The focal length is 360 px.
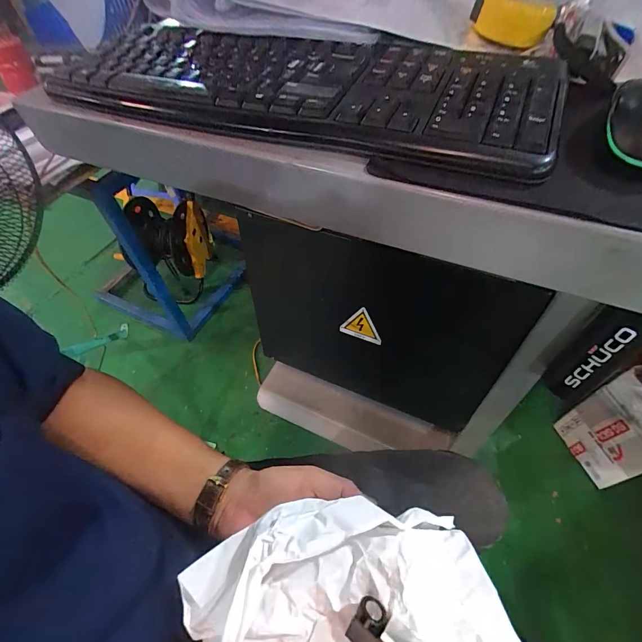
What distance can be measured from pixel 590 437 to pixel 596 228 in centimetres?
113.2

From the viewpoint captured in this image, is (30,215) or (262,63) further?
(30,215)

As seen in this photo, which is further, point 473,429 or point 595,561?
point 595,561

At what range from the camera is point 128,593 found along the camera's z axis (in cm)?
26.2

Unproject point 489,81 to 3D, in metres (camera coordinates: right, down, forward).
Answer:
(0.121, -0.172, 0.257)

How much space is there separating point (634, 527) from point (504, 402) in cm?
69.7

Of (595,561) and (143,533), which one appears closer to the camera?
(143,533)

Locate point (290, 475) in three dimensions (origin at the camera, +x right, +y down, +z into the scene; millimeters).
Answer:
(-27, 140, 324)

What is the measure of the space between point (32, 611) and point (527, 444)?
1.383m

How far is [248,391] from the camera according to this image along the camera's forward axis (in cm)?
137.5

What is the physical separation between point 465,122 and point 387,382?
0.726 m

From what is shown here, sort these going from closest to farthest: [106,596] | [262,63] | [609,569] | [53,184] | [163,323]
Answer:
[106,596] → [262,63] → [53,184] → [609,569] → [163,323]

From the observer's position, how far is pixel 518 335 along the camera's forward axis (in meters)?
0.627

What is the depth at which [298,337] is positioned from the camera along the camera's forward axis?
0.936 metres

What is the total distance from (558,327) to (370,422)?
2.116 feet

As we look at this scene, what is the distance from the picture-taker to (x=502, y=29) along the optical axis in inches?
13.09

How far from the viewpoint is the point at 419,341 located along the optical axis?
0.748 meters

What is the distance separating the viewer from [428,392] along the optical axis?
34.24 inches

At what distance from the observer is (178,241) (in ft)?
5.424

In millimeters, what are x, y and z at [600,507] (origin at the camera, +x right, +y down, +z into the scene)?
(839, 558, 1071)

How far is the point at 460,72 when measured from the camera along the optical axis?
0.263 meters

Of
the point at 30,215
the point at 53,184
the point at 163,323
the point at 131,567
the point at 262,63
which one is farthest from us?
the point at 163,323

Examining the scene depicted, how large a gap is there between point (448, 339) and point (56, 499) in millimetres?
641
